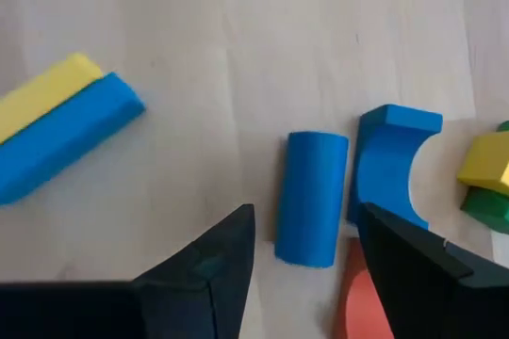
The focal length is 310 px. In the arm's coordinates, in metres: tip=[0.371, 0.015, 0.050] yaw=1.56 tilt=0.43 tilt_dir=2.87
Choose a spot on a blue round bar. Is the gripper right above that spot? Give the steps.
Blue round bar: at (312, 199)
Going straight down, the gripper lands at: (289, 214)
Offset right in the picture ≈ 0.010 m
Offset up in the picture ≈ 0.007 m
Picture right, in the arm's axes = (cos(yaw), sin(yaw)) = (cos(1.56), sin(1.56)) = (0.011, 1.000)
Picture up, in the arm's axes = (-sin(yaw), cos(yaw)) = (-1.000, 0.011)
Move = offset right × picture right + offset up × picture up = 0.010 × (0.011, 1.000) + 0.007 × (-1.000, 0.011) = (-0.007, 0.010) m
Target = tip + move = (0.371, 0.015) + (-0.007, 0.010) = (0.364, 0.025) m
Distance to move = √((-0.007)² + 0.010²) = 0.012 m
Lined up (within 0.02 m)? 0.012 < 0.02, so yes
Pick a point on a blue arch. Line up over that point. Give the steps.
Blue arch: at (390, 164)
Going straight down, the gripper lands at: (289, 214)
Offset right in the picture ≈ 0.056 m
Offset up in the picture ≈ 0.025 m
Picture right, in the arm's axes = (cos(yaw), sin(yaw)) = (cos(1.56), sin(1.56)) = (0.011, 1.000)
Picture up, in the arm's axes = (-sin(yaw), cos(yaw)) = (-1.000, 0.011)
Move = offset right × picture right + offset up × picture up = 0.056 × (0.011, 1.000) + 0.025 × (-1.000, 0.011) = (-0.024, 0.056) m
Target = tip + move = (0.371, 0.015) + (-0.024, 0.056) = (0.347, 0.071) m
Distance to move = √((-0.024)² + 0.056²) = 0.061 m
Lined up already (within 0.02 m)? 0.061 ≥ 0.02, so no
